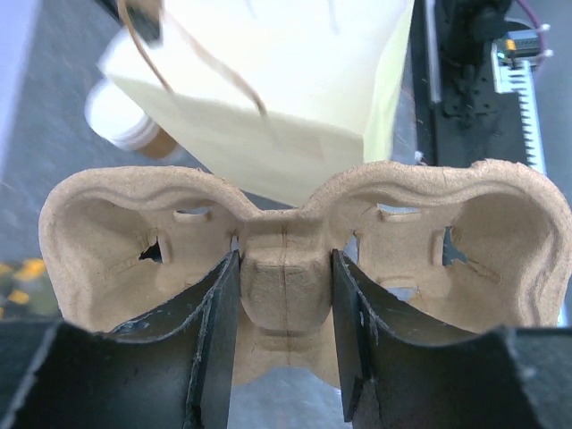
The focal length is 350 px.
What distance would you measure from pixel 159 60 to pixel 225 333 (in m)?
0.237

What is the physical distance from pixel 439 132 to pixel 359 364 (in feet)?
1.531

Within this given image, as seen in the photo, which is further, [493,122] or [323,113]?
[493,122]

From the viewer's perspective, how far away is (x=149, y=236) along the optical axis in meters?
0.182

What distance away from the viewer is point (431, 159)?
483 millimetres

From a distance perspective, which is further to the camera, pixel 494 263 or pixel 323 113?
pixel 323 113

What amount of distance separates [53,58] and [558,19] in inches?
32.88

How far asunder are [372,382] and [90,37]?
2.555 feet

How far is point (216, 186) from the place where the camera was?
0.132 m

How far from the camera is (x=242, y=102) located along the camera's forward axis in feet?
0.783

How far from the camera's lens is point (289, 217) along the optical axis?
135 mm

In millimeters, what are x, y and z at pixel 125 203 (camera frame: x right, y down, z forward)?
(-67, -5, 140)

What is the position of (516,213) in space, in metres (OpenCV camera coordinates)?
(0.088, -0.001, 0.135)

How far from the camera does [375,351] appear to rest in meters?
0.066

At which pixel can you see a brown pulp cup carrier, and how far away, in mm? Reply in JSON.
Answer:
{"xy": [107, 232], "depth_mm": 166}

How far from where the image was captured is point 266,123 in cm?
24.6

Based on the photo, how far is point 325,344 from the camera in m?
0.156

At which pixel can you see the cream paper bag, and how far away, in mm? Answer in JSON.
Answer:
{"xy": [295, 80], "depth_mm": 231}

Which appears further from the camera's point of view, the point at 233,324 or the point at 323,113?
the point at 323,113
